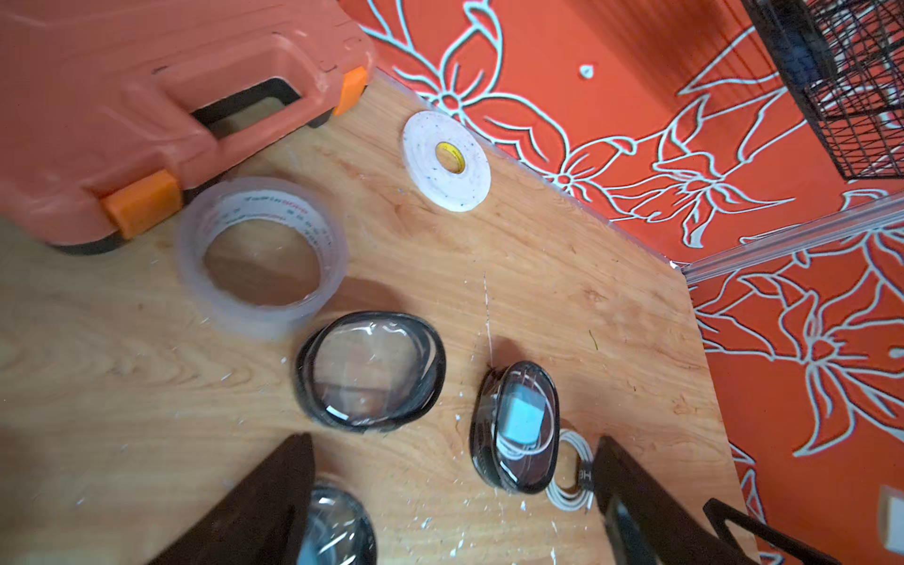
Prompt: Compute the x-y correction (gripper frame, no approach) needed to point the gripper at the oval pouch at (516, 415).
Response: right 0.053 meters, then down 0.148 meters

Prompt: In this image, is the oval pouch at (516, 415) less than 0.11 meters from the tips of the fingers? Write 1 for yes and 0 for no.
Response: 0

